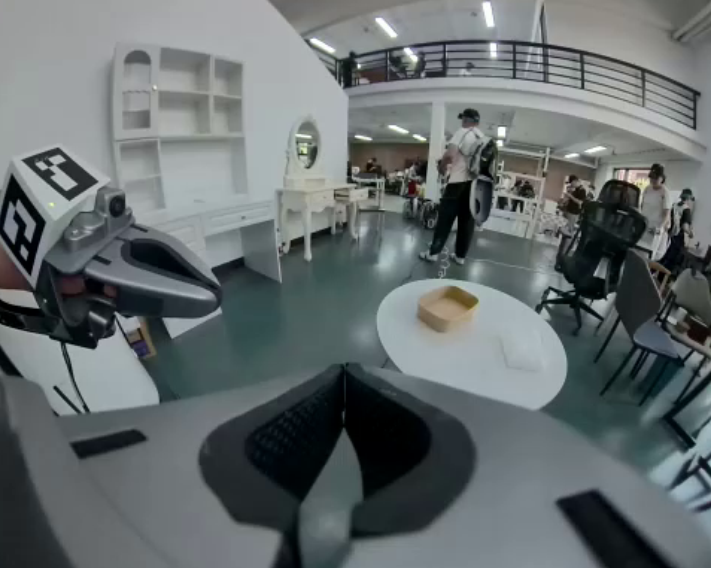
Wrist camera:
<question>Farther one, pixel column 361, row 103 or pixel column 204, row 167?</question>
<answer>Pixel column 361, row 103.</answer>
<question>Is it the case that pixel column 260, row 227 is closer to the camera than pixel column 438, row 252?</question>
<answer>Yes.</answer>
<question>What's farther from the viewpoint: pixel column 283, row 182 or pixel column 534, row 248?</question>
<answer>Pixel column 534, row 248.</answer>
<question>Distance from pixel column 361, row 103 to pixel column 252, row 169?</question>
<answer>369 centimetres.</answer>
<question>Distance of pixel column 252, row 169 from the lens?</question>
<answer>193 centimetres.</answer>
